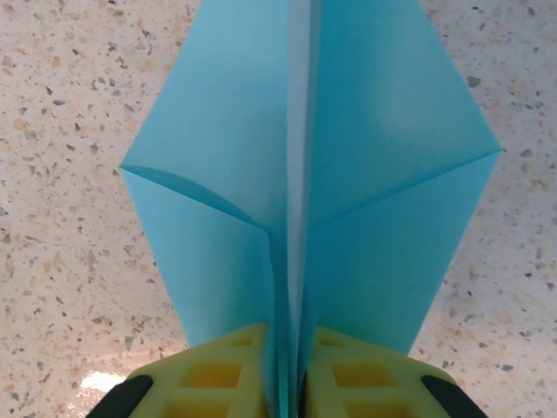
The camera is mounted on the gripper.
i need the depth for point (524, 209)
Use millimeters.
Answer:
About 113 millimeters
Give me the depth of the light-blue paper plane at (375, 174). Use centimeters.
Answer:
About 10 centimeters
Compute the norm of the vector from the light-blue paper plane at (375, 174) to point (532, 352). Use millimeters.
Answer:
About 84 millimeters
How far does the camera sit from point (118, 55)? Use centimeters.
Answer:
About 11 centimeters
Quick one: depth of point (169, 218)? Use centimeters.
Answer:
About 11 centimeters
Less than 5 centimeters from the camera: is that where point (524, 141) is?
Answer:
No
